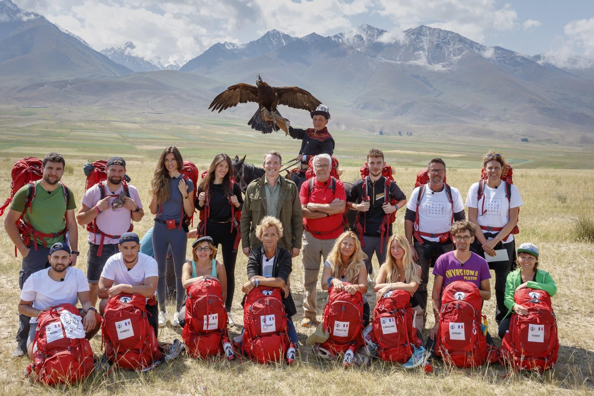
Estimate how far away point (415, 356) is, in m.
4.449
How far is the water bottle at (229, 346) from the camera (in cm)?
453.5
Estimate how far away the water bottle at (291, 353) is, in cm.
450.4
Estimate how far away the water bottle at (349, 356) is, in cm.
447.7
